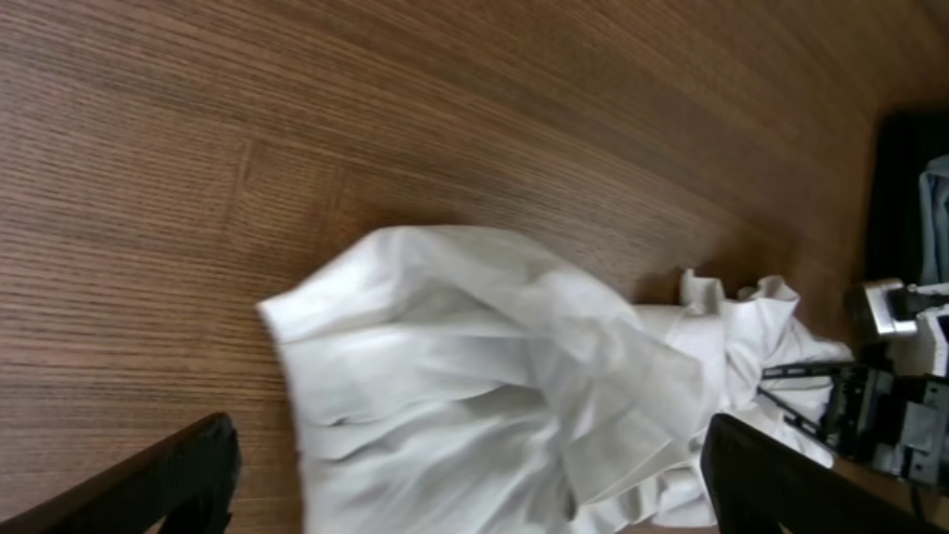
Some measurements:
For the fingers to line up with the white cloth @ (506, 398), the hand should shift 0.016 meters right.
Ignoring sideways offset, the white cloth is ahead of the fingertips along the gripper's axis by 0.116 meters.
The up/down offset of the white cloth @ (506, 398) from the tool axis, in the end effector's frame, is 0.091 meters down.
